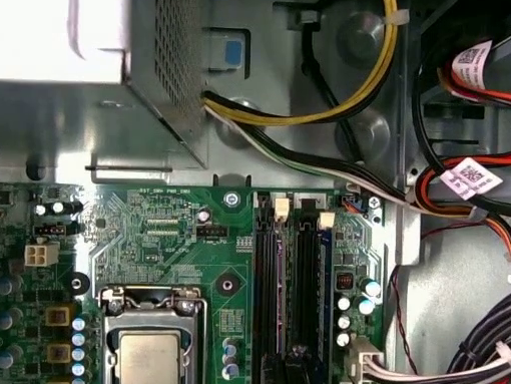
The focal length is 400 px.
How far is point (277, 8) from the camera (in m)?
0.210
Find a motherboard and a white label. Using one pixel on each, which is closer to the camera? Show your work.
Motherboard: pixel (101, 305), depth ≈ 19.4 cm
White label: pixel (468, 64), depth ≈ 14.7 cm
Compare the depths: 14.7 < 19.4
Closer: white label
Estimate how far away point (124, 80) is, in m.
0.059
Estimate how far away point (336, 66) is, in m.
0.213
